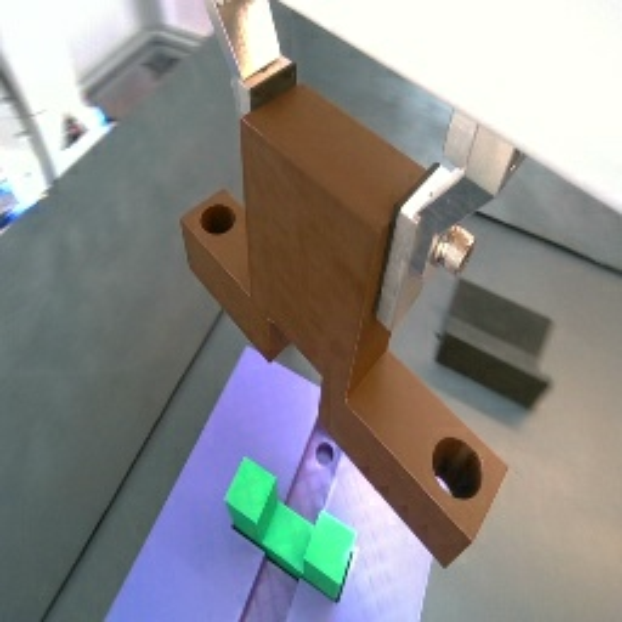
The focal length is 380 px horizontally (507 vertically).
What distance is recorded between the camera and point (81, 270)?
390 millimetres

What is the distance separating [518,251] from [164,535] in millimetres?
552

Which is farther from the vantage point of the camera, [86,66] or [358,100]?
[86,66]

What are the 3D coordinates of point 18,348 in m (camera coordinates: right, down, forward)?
(-0.261, 0.024, 0.345)

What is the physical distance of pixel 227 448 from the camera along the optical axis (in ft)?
1.220

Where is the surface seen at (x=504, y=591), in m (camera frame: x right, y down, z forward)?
(0.193, 0.201, 0.362)

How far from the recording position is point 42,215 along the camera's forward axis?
0.368 meters

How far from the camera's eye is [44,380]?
1.177 feet

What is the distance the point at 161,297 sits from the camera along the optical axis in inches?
17.77

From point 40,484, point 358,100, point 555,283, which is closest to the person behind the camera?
point 40,484

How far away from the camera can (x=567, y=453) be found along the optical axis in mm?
425

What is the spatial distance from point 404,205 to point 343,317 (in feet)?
0.134

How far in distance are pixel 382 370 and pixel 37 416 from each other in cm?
33.9

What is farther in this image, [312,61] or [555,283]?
[312,61]

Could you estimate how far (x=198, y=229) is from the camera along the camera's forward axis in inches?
8.49

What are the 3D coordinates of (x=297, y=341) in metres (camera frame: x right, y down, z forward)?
(-0.003, 0.010, 0.176)

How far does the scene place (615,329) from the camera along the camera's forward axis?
504mm

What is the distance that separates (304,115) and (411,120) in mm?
543

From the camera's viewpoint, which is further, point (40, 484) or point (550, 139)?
point (40, 484)

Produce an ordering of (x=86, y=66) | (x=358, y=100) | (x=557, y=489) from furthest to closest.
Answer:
(x=86, y=66) → (x=358, y=100) → (x=557, y=489)

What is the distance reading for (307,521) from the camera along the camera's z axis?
0.362 m

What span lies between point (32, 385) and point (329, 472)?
0.947 feet

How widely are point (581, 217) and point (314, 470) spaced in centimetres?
48.7
